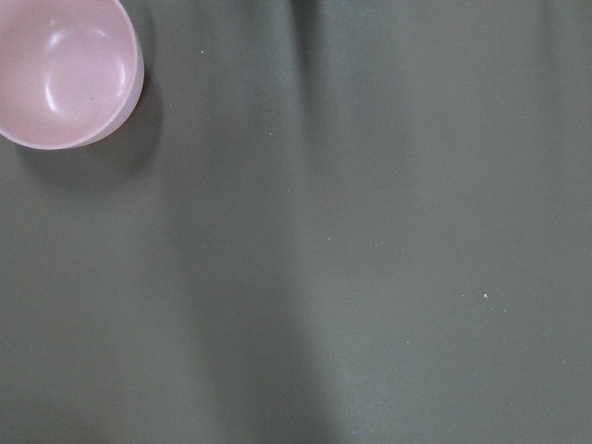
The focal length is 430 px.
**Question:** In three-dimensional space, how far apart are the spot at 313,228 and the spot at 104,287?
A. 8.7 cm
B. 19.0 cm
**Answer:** B. 19.0 cm

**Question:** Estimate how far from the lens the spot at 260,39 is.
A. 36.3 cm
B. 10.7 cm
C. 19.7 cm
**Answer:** A. 36.3 cm

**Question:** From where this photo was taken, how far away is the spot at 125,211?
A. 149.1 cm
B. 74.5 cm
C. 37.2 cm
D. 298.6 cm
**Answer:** C. 37.2 cm

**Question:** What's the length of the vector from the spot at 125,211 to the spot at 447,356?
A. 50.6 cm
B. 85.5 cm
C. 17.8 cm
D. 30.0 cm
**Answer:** D. 30.0 cm

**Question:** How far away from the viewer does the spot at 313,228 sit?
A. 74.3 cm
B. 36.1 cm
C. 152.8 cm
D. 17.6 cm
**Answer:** B. 36.1 cm

